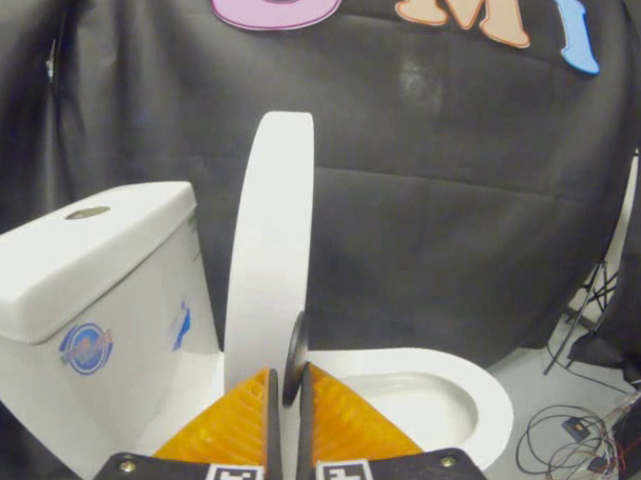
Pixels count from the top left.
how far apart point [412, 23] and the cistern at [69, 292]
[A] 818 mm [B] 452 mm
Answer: A
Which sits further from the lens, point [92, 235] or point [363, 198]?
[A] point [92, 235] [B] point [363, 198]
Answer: B
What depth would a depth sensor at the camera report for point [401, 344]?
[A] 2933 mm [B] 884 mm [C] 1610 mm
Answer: B
